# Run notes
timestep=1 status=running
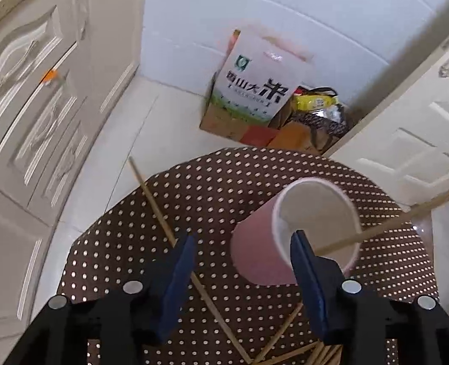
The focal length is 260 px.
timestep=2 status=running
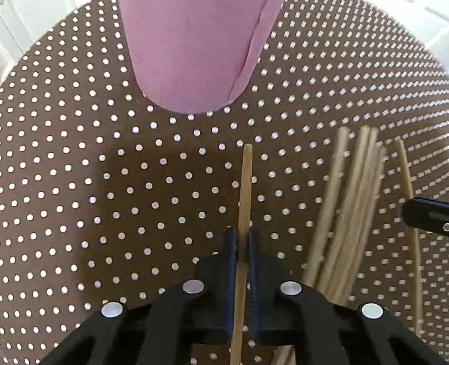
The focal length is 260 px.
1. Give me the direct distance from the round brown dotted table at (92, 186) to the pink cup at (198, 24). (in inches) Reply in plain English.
That's roughly 4.1 inches.
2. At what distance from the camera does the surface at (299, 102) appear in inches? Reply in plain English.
Looks like 6.6 inches.
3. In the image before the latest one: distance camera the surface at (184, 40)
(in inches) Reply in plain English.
36.4 inches from the camera.
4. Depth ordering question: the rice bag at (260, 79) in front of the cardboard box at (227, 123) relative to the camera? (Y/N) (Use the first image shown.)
Y
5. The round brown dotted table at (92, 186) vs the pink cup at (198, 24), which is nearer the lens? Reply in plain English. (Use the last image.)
The closer one is the pink cup.
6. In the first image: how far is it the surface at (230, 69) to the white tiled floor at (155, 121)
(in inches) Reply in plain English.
Around 17.3 inches, point to point.
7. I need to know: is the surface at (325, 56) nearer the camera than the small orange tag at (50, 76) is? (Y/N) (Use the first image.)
N
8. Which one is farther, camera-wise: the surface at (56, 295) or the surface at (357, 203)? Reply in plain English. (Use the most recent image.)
That would be the surface at (357, 203).
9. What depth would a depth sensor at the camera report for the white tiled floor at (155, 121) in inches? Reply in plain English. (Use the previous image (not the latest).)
Its depth is about 43.5 inches.
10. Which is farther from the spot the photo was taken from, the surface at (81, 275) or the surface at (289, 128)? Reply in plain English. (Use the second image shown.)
Farther: the surface at (289, 128)
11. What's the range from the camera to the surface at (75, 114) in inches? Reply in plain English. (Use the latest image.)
Roughly 5.7 inches.
